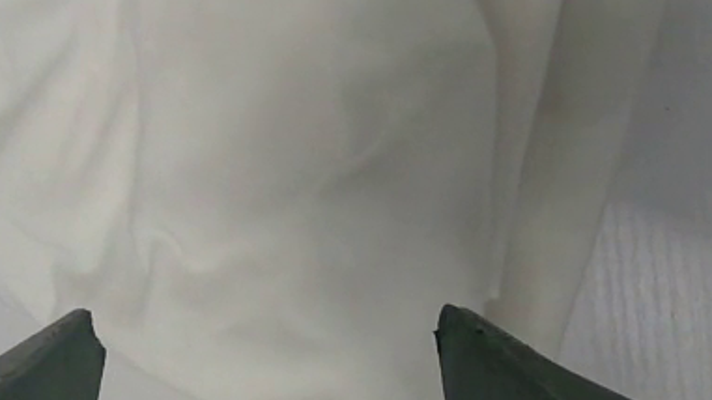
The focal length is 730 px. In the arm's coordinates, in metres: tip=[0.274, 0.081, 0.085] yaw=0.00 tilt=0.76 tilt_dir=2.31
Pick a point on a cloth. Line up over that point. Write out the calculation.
Cloth: at (210, 96)
Going straight down, the gripper lands at: (374, 251)
Offset right in the picture ≈ -0.051 m
Offset up in the picture ≈ 0.036 m
Picture right, in the arm's axes = (cos(yaw), sin(yaw)) = (cos(0.00), sin(0.00)) = (1.000, 0.000)
Picture up, in the arm's axes = (-sin(yaw), cos(yaw)) = (0.000, 1.000)
Move = offset right · picture right + offset up · picture up = -0.051 · (1.000, 0.000) + 0.036 · (0.000, 1.000) = (-0.051, 0.036) m
Target = tip + move = (0.274, 0.081) + (-0.051, 0.036) = (0.223, 0.117) m
Length of the move = √((-0.051)² + 0.036²) = 0.062 m
Already lined up (within 0.02 m)? 0.062 ≥ 0.02, so no
